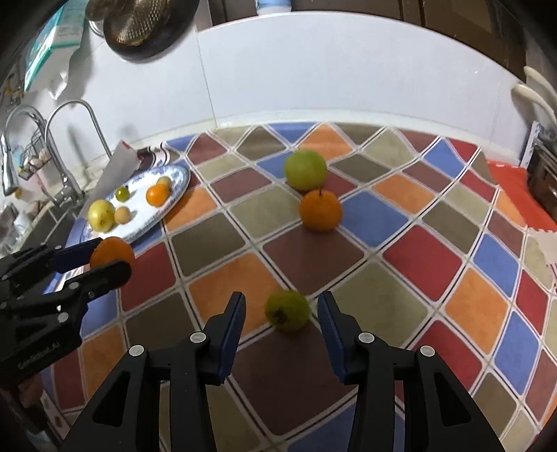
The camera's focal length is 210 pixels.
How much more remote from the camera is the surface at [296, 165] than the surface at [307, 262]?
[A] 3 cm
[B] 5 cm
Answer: B
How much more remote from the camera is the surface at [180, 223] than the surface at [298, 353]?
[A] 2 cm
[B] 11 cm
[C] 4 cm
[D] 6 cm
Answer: B
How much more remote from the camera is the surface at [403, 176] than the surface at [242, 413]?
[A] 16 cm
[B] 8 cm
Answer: A
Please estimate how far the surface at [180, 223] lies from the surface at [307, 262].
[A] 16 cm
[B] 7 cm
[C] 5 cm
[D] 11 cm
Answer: A
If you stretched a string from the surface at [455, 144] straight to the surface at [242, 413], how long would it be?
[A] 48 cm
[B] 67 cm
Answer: A
